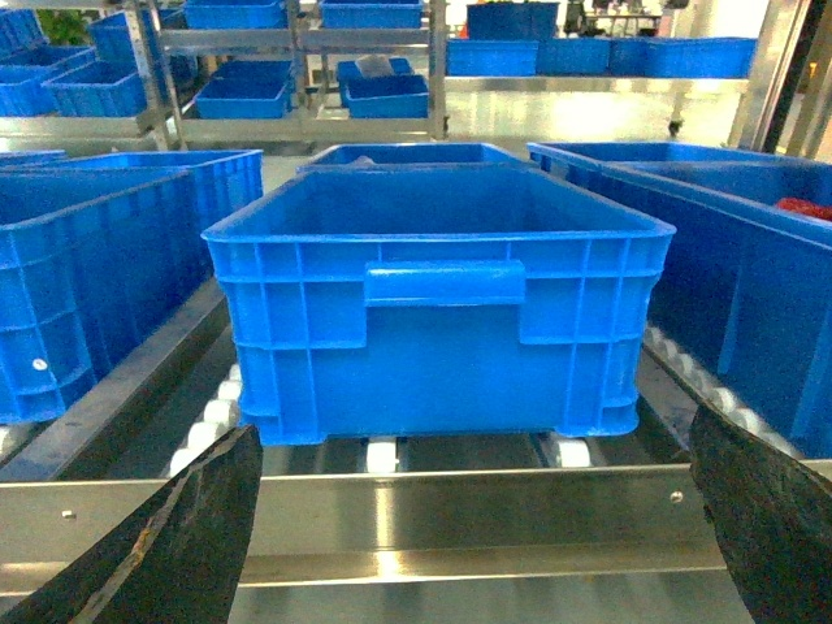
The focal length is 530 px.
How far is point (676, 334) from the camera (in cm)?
57.5
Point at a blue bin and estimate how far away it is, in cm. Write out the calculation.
Position in the image: (391, 312)
Edges: (230, 308), (649, 296)
Size in pixels = √((649 - 230)² + (308 - 296)²) = 419 px
Real size ≈ 28.5 cm
Depth = focal length · real size / size in pixels = 530 · 28.5 / 419 = 36.1 cm
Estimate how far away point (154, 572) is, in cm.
6.8
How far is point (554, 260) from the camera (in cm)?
33.9
